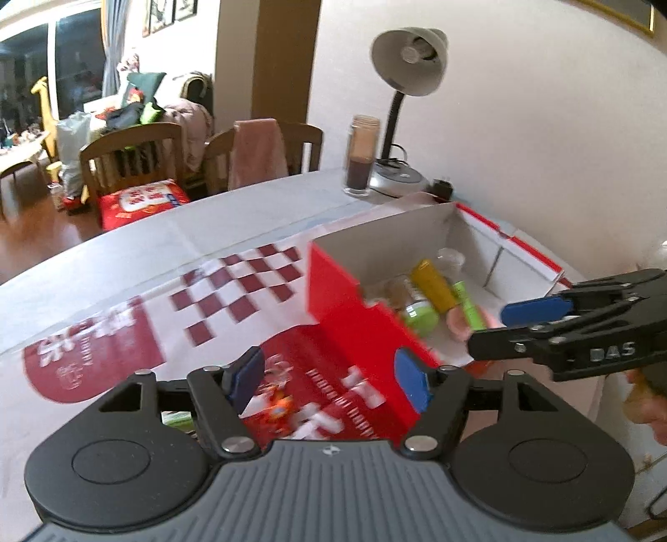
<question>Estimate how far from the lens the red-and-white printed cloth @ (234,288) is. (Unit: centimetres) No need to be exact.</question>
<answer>40 cm</answer>
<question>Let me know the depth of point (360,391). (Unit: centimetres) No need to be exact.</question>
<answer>32 cm</answer>
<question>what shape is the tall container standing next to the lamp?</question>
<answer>a cylinder</answer>
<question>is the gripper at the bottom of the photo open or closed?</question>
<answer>open</answer>
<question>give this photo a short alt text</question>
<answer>robot grippers working at a dining table</answer>
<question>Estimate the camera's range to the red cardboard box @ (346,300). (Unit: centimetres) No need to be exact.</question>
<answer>31 cm</answer>
